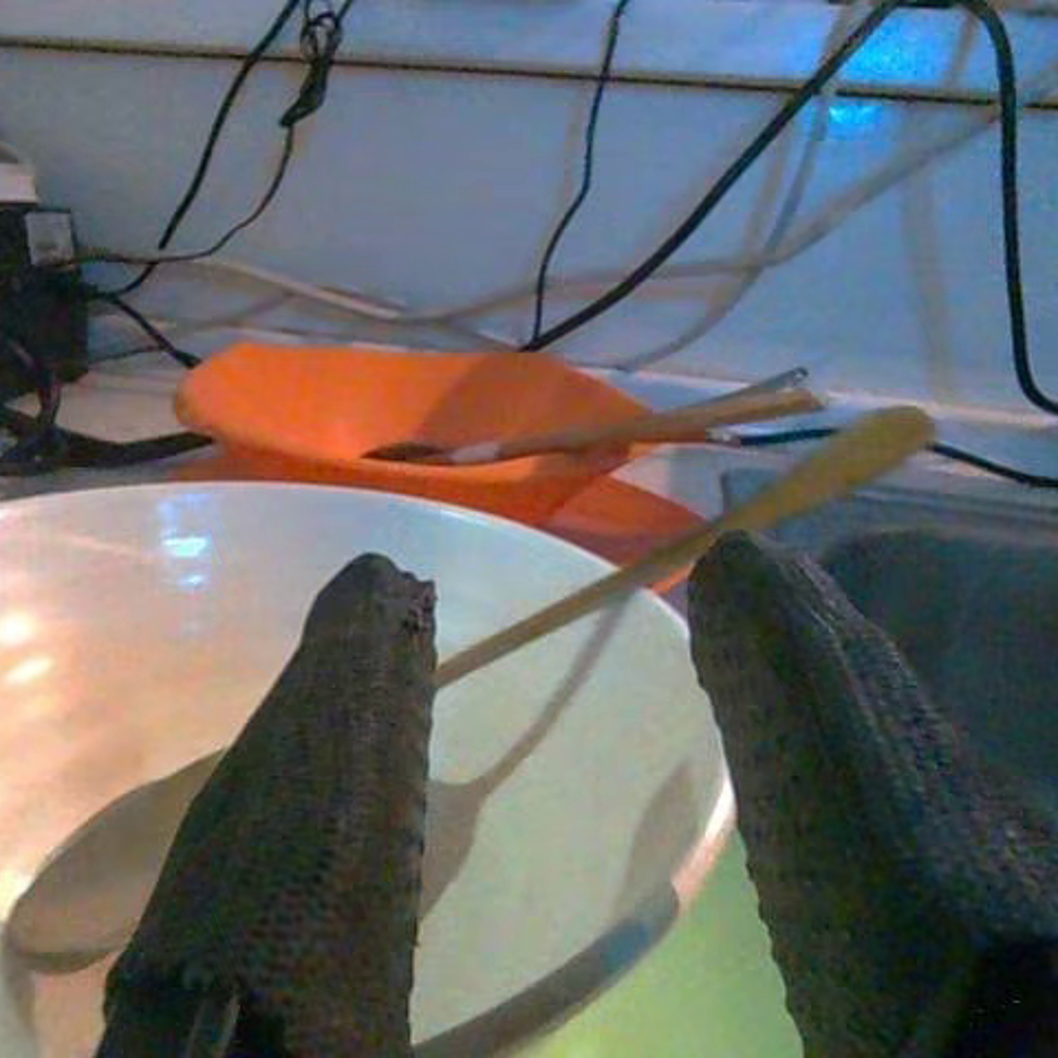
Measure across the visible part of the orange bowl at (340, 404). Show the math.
Real span ≈ 17.9 cm
Endpoints: (185, 378), (630, 455)
Span in the image = √((630 − 185)² + (455 − 378)²) = 452 px
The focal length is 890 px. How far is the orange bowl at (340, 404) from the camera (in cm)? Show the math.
Distance = focal length × real span ÷ span in the image = 890 × 17.9 ÷ 452 = 35.2 cm
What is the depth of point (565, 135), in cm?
48.0
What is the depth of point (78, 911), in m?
0.15
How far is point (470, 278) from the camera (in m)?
0.52
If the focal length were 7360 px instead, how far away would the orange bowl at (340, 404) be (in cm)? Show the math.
Distance = focal length × real span ÷ span in the image = 7360 × 17.9 ÷ 452 = 291.5 cm
